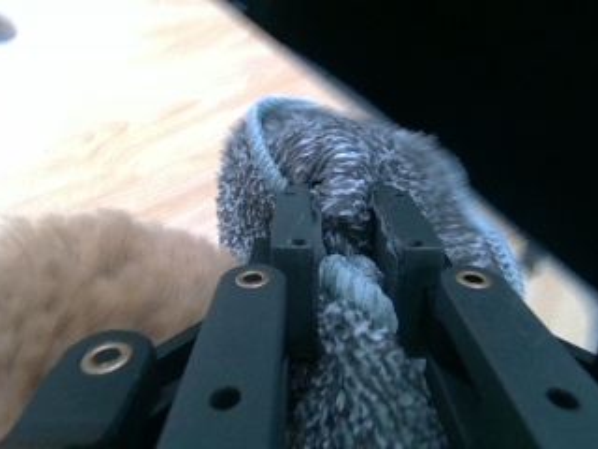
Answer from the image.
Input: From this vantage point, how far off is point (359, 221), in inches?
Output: 4.1
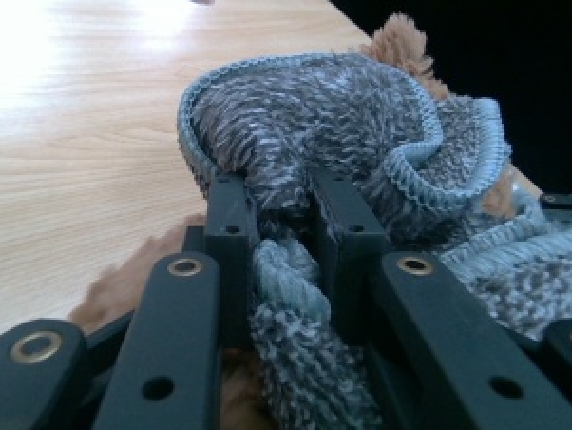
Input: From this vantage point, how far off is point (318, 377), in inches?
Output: 3.1
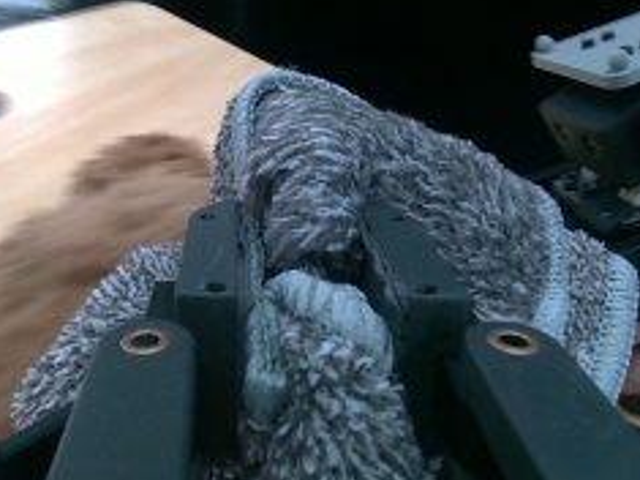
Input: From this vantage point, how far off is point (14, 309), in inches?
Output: 10.4
